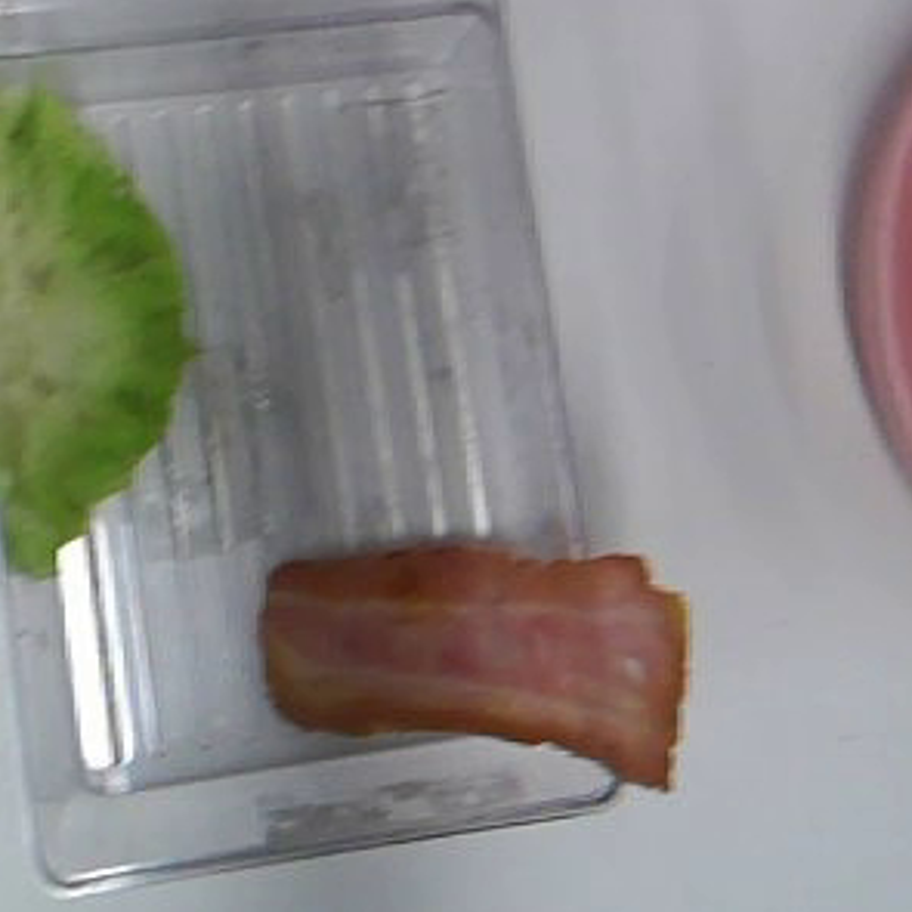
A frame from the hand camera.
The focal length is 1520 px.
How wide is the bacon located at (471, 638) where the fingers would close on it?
0.045m.

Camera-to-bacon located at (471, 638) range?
0.382m.

